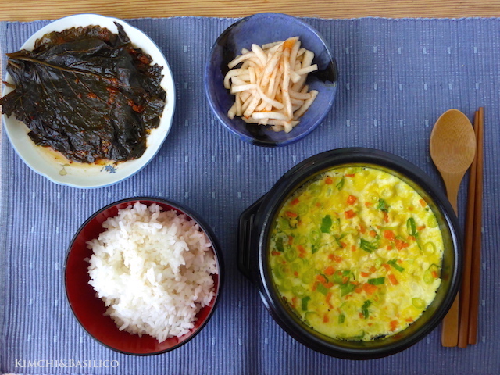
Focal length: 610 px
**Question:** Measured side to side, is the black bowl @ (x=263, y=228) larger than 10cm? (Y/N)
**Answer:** Y

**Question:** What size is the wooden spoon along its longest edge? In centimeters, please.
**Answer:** 22.0

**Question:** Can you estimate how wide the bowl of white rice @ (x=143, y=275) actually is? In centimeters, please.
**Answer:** 13.5

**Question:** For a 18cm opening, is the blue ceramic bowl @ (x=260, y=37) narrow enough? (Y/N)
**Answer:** Y

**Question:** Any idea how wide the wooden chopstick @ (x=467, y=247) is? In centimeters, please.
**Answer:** 0.6

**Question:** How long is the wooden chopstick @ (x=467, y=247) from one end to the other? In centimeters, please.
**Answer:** 21.6

